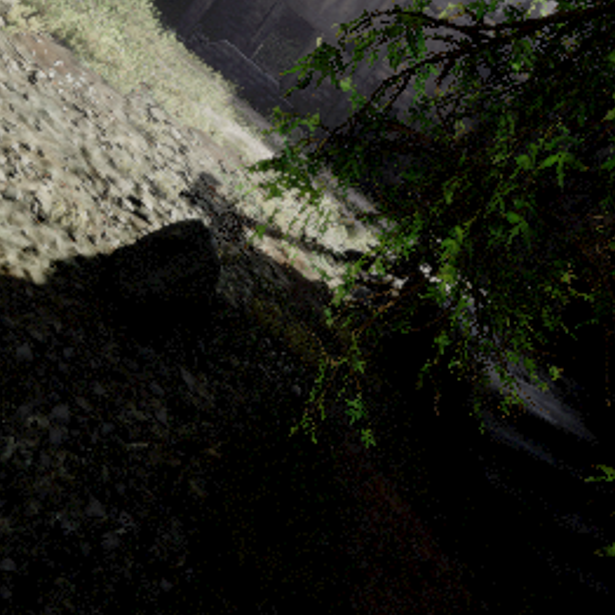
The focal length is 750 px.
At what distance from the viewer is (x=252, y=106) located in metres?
18.3

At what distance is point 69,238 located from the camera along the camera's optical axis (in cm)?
729

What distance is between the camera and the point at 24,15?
10.6 m

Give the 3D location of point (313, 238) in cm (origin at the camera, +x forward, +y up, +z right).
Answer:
(1292, 128, 8)

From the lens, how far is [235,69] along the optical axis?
18259mm

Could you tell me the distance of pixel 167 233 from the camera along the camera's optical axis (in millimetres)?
7263

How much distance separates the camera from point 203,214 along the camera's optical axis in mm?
10173

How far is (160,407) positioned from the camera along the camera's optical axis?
6.44 metres

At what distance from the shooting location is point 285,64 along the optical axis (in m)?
26.2

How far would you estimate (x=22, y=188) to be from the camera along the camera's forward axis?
24.0 ft
